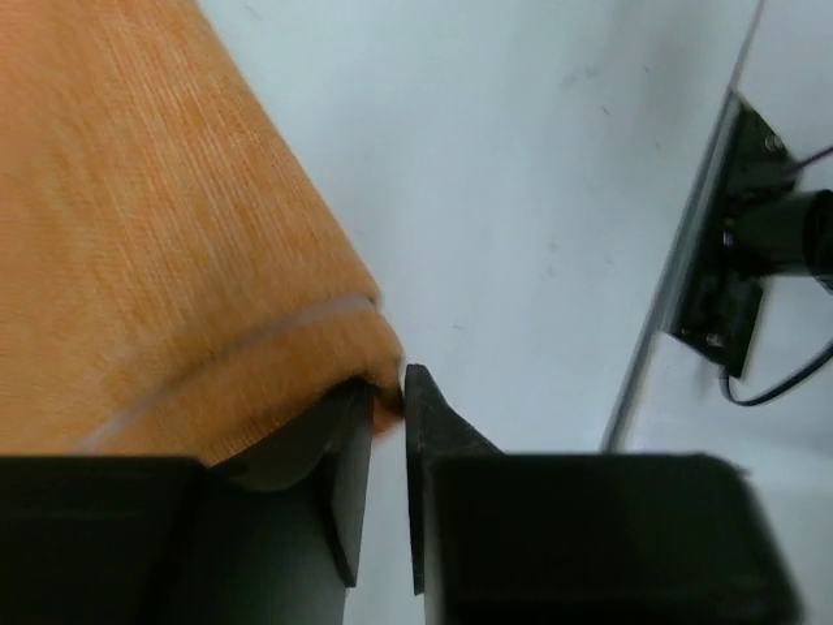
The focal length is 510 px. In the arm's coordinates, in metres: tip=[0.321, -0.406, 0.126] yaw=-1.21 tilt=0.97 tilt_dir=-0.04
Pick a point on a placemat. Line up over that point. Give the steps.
Placemat: pixel (156, 261)
Where the gripper would land: (287, 349)
Offset right in the image ≈ -0.058 m
Offset up in the image ≈ 0.035 m
Image right, in the arm's axes = (cos(yaw), sin(yaw)) = (cos(-1.21), sin(-1.21)) = (0.353, -0.936)
Image up, in the arm's axes = (-sin(yaw), cos(yaw)) = (0.936, 0.353)
Move = offset right × image right + offset up × image up = -0.058 × (0.353, -0.936) + 0.035 × (0.936, 0.353) = (0.012, 0.067) m
Target = tip + move = (0.321, -0.406) + (0.012, 0.067) = (0.333, -0.339) m
Distance to move = √(0.012² + 0.067²) = 0.068 m
Lined up before moving (within 0.02 m)? 0.068 ≥ 0.02, so no
